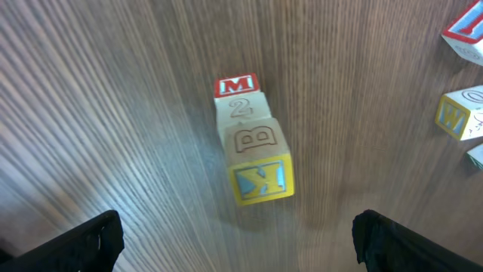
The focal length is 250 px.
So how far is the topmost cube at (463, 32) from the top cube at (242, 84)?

0.149m

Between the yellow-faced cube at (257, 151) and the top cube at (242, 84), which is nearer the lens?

The yellow-faced cube

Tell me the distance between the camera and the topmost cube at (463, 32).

0.159m

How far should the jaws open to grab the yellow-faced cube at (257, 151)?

0.029m

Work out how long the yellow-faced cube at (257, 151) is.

0.041m

